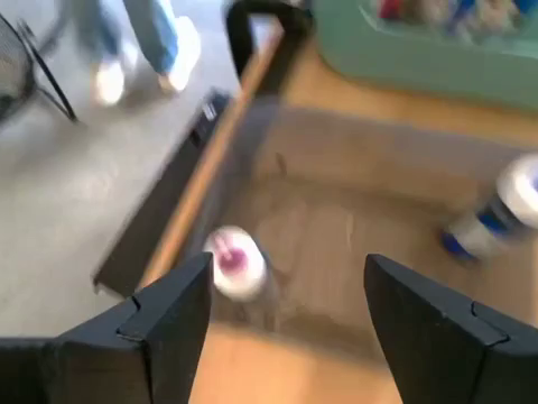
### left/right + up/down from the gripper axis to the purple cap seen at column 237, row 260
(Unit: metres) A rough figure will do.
left by 0.02 metres, down by 0.03 metres

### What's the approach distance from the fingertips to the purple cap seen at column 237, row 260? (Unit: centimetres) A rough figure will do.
6 centimetres

